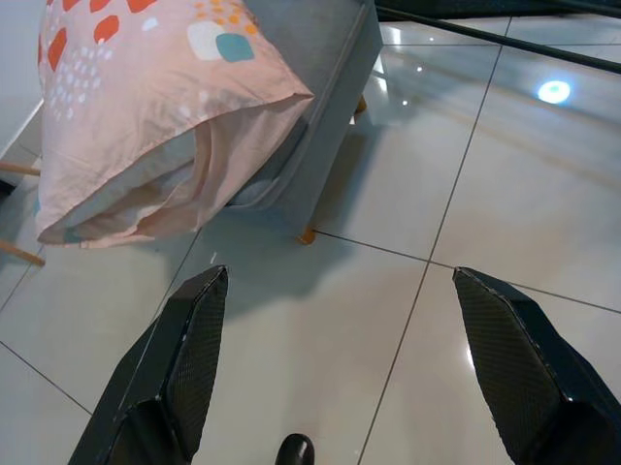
**Question:** Can you tell how far point x=582, y=158 is from the camera?
[a] 56 inches [b] 33 inches [c] 19 inches
**Answer:** b

**Question:** Report the depth value at point x=96, y=60.
[a] 12 inches [b] 21 inches [c] 38 inches [d] 7 inches
**Answer:** b

**Question:** Depth-wise, how much farther is point x=419, y=77 than point x=568, y=73?
[a] 11 inches [b] 22 inches [c] 6 inches
**Answer:** c

**Question:** If you measured from the camera, would point x=496, y=299 or point x=172, y=259 be closer?
[a] point x=496, y=299 [b] point x=172, y=259
**Answer:** a

**Question:** Camera-to-point x=155, y=174 range?
[a] 10 inches [b] 3 inches [c] 21 inches [d] 5 inches
**Answer:** c

**Question:** Tell me the distance between point x=419, y=77 and point x=96, y=60.
[a] 19 inches [b] 90 inches [c] 32 inches [d] 54 inches
**Answer:** c

